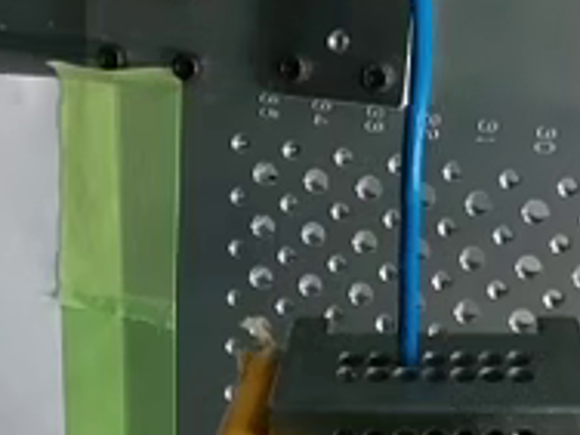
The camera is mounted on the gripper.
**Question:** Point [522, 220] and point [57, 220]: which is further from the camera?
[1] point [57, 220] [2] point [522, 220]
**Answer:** [1] point [57, 220]

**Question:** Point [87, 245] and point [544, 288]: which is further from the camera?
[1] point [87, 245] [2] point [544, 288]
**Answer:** [1] point [87, 245]

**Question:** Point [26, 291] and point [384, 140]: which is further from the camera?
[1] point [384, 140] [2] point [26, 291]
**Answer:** [2] point [26, 291]

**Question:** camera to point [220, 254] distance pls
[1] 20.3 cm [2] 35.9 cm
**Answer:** [2] 35.9 cm

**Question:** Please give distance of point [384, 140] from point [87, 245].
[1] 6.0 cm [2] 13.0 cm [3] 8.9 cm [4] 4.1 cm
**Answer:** [2] 13.0 cm

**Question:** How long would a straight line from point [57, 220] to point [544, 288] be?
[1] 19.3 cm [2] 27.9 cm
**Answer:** [1] 19.3 cm

